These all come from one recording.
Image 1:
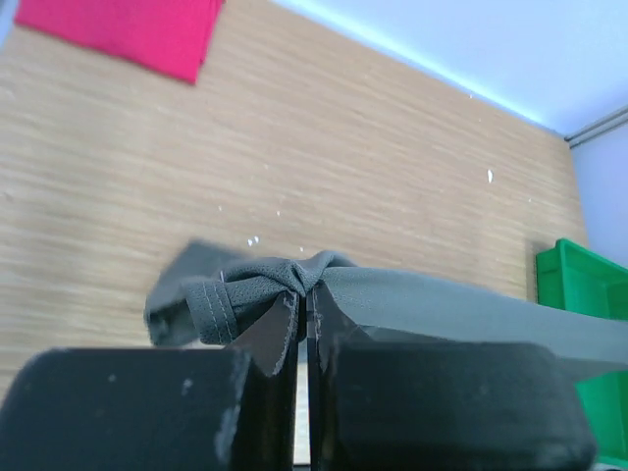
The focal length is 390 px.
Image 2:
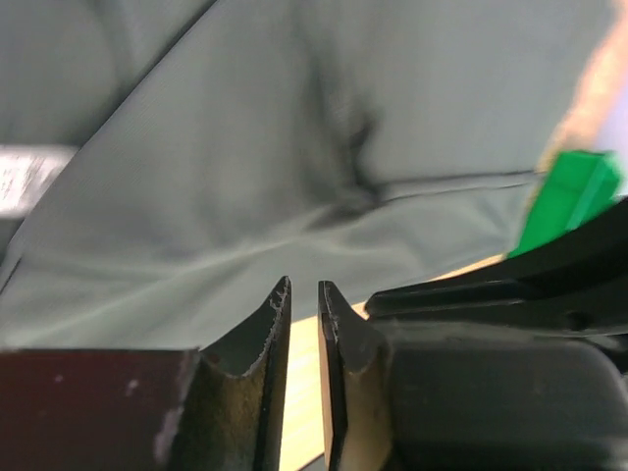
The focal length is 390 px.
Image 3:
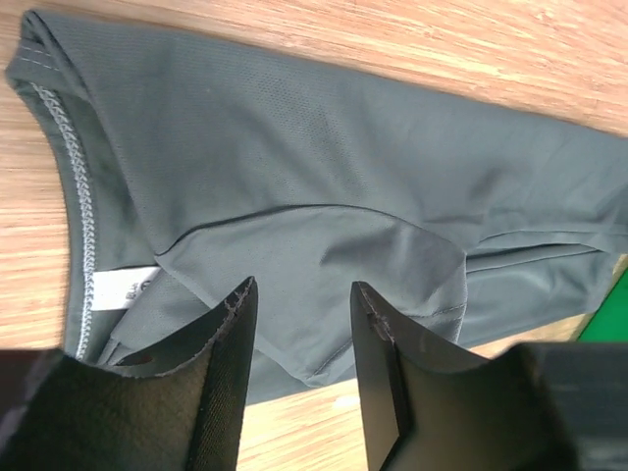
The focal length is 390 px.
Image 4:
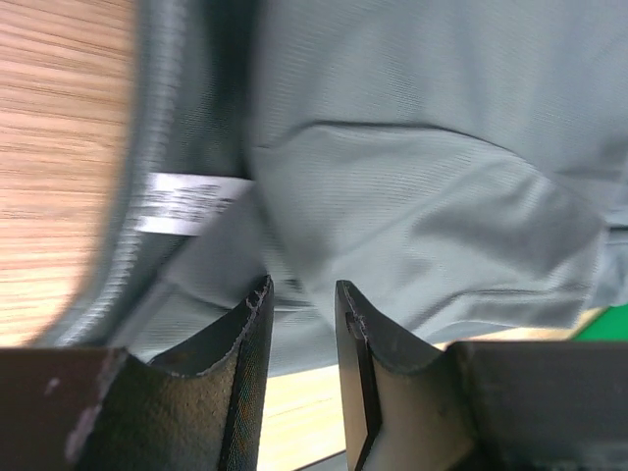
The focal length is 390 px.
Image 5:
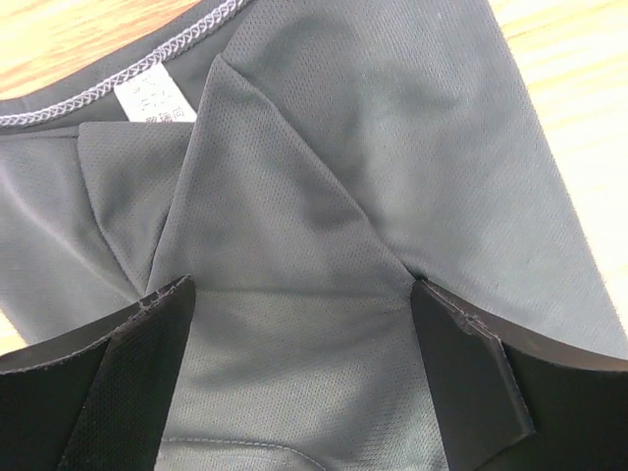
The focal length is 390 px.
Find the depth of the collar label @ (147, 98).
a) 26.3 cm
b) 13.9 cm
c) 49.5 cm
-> b
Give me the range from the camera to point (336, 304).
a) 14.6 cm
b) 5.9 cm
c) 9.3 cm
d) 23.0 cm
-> a
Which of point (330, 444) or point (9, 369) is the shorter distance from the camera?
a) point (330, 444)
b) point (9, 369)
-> b
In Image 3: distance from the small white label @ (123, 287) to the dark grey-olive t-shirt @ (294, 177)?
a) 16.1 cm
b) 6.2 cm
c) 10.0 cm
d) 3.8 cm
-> c
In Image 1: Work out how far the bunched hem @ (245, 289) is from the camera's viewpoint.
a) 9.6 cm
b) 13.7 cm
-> b
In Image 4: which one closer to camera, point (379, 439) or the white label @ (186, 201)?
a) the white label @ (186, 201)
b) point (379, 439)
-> b
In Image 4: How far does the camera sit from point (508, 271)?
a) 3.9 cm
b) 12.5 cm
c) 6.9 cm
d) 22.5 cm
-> d
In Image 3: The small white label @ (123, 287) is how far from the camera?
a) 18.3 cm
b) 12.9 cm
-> a
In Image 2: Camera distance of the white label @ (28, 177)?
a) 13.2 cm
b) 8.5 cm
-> a
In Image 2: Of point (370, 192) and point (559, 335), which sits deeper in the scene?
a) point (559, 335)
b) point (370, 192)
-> b
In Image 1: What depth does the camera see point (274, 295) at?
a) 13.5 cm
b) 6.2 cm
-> a
